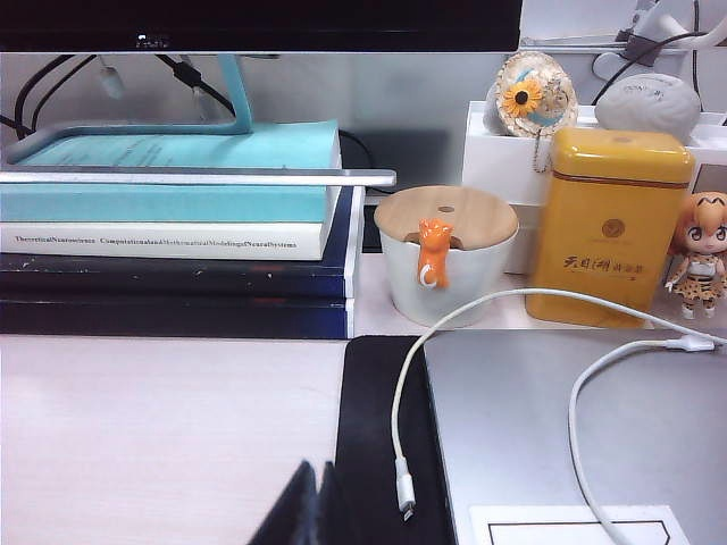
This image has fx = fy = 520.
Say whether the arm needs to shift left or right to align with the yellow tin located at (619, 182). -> Right
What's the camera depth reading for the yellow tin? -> 33.9 centimetres
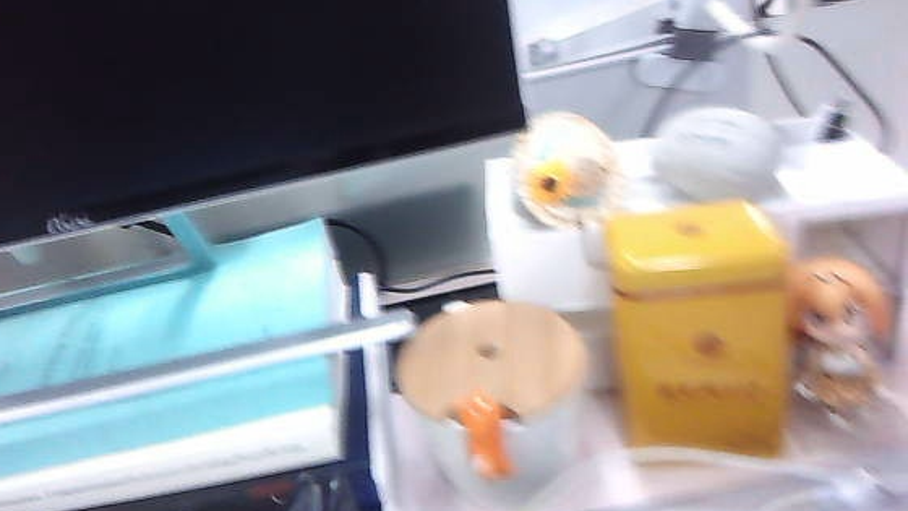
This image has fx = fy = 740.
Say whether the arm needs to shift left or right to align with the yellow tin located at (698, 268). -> Right
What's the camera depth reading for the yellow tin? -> 36.6 centimetres
